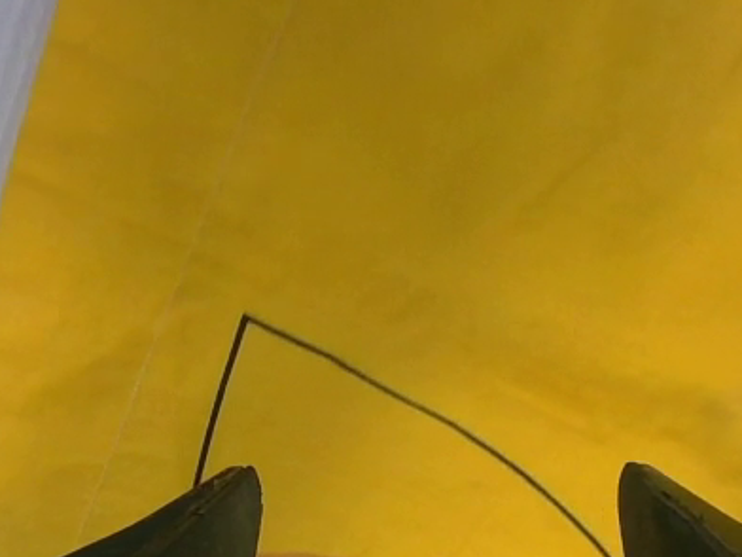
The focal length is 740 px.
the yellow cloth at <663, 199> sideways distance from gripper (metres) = right 0.06
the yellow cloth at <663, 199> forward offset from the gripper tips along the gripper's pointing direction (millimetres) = 73
